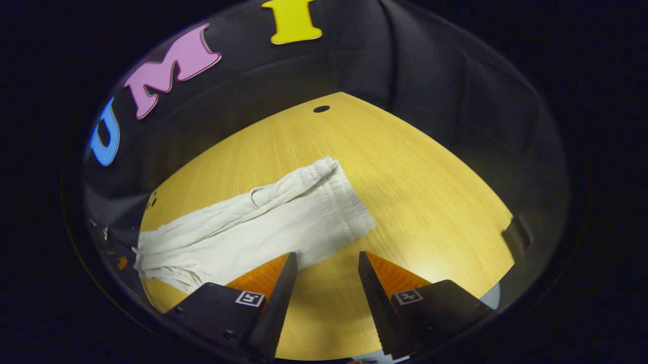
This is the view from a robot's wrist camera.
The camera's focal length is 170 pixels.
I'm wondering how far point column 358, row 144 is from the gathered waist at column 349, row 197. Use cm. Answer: 13.8 centimetres.
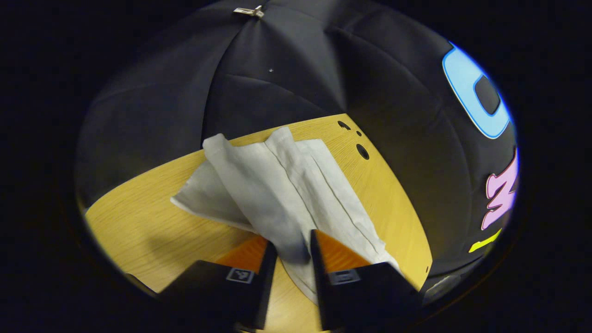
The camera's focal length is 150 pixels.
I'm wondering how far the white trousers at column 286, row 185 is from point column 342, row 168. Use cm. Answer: 14.0 centimetres.
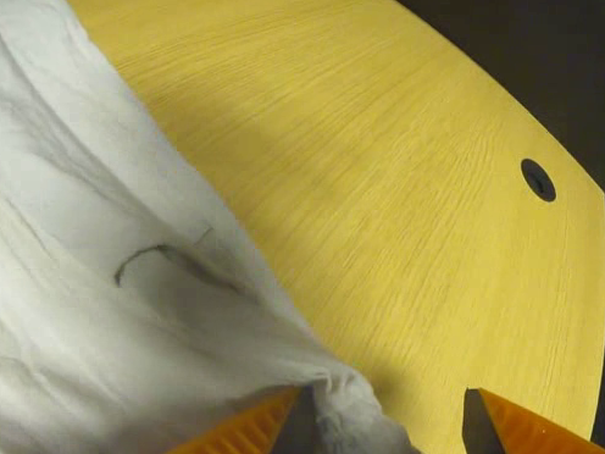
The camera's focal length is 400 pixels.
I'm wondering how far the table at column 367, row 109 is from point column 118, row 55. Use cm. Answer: 18.9 centimetres.
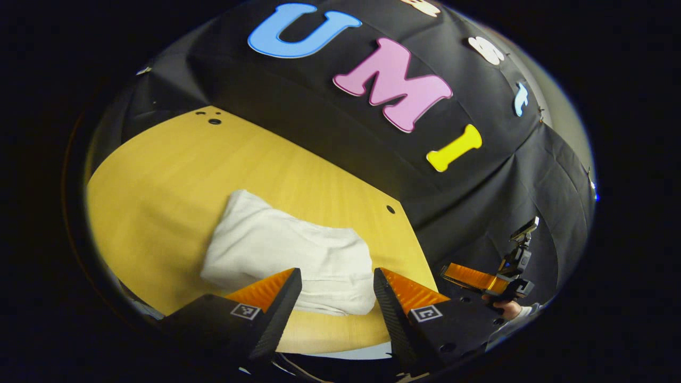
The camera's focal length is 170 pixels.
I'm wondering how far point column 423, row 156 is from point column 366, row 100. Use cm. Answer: 35.0 centimetres.
